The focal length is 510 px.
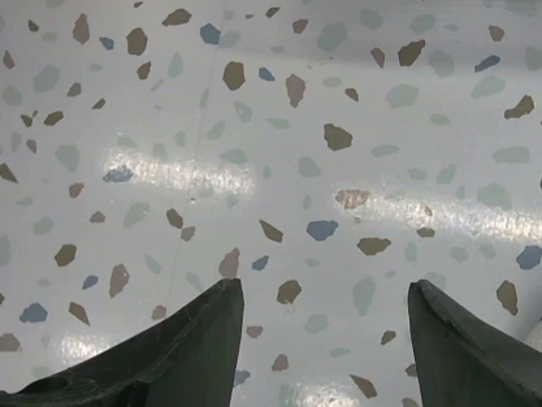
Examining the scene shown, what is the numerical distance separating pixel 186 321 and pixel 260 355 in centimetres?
20.1

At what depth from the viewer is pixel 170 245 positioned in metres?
0.323

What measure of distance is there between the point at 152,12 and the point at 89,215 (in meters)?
0.138

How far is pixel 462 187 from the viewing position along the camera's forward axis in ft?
0.952

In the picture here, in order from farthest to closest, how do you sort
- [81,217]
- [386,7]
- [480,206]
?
1. [81,217]
2. [386,7]
3. [480,206]

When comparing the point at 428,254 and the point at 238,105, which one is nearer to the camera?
the point at 428,254

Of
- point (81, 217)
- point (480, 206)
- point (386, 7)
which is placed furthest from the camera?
point (81, 217)

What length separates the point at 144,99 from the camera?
34.2 cm

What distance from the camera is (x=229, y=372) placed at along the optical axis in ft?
0.438

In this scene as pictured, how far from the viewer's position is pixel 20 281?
34.0 centimetres

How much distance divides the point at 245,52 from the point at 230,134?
5.4cm

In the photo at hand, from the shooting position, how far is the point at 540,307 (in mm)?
270

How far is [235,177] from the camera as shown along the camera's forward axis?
320mm

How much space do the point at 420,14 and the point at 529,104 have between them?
0.283ft

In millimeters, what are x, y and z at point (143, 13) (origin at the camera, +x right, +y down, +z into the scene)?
(-83, -124, 351)

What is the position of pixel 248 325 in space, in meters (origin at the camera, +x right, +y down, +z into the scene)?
(-0.013, 0.073, 0.304)

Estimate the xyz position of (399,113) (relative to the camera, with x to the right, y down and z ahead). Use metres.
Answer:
(0.078, -0.054, 0.305)

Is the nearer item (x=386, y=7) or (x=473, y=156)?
(x=473, y=156)

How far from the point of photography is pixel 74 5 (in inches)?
14.29

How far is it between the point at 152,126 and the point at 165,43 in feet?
0.182

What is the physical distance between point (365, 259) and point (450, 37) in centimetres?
14.4

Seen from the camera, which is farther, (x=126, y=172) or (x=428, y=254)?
(x=126, y=172)

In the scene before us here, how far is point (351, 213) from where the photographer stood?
30.2 centimetres
